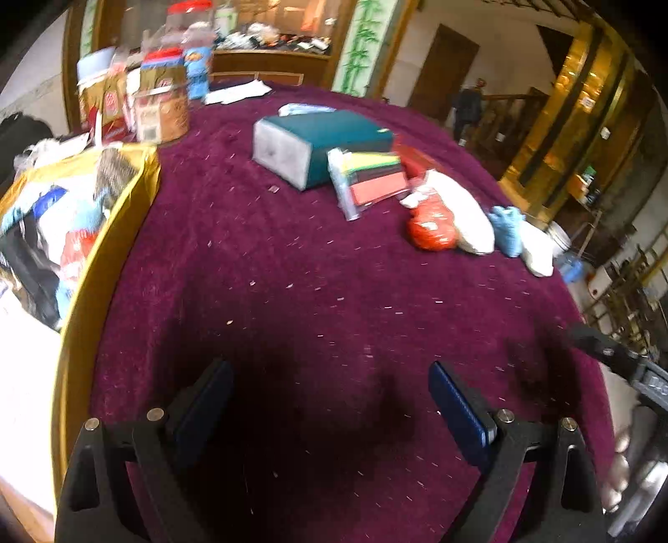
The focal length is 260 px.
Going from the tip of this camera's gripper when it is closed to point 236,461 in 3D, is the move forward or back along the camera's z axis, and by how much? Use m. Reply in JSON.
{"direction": "back", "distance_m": 0.029}

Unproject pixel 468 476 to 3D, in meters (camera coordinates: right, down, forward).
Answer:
(0.090, 0.123, 0.115)

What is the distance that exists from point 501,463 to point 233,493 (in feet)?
0.39

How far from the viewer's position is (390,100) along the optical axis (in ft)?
11.78

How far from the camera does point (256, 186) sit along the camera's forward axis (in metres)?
0.23

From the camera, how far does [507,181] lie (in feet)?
5.72

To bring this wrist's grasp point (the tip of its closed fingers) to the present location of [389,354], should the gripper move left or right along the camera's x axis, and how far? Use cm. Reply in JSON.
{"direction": "right", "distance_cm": 3.8}

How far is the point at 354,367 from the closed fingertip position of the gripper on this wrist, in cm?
2.6

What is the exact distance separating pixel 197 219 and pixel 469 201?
0.915 feet

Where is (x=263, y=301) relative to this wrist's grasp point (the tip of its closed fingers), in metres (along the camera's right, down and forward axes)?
(-0.042, -0.026, 0.029)

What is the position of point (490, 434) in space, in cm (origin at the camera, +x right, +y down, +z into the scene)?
(5.0, 4.6, 5.9)

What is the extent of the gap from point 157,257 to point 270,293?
0.304ft

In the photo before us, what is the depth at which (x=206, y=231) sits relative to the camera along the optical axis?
0.18 metres

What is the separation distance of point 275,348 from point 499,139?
372.5 centimetres

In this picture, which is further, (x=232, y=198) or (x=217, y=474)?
(x=232, y=198)

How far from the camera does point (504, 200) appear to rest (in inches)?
15.13

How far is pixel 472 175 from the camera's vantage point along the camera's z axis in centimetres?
40.5

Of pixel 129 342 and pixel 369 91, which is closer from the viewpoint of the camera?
pixel 129 342

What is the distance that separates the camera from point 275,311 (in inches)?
6.19

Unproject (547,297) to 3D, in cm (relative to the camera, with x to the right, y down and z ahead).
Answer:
(28.6, 1.2, 24.7)

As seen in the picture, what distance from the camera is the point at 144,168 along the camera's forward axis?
155mm

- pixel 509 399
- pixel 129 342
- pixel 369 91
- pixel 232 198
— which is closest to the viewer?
pixel 129 342

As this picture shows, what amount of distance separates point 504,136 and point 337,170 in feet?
11.80

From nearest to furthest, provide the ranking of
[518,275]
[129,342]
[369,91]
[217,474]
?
[217,474], [129,342], [518,275], [369,91]

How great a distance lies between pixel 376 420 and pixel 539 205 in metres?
2.38

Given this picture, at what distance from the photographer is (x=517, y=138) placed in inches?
85.41

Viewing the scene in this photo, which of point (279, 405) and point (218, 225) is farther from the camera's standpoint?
point (218, 225)
